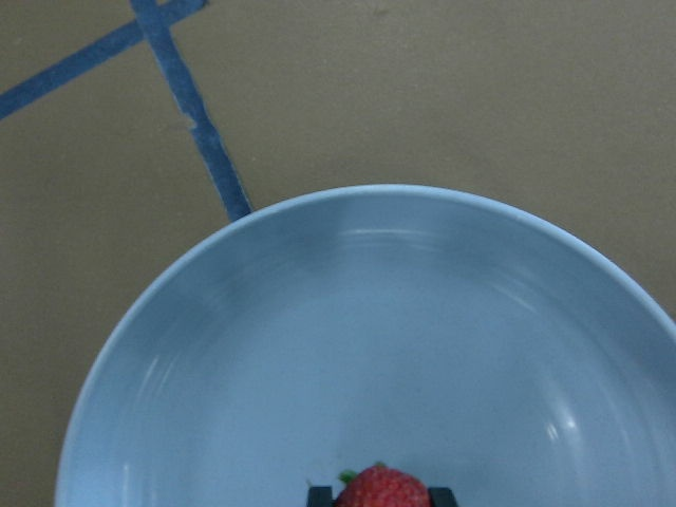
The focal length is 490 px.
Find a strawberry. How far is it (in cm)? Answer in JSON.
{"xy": [381, 486], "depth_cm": 13.5}
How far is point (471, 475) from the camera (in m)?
0.157
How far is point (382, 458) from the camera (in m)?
0.161
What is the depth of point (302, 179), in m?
0.178
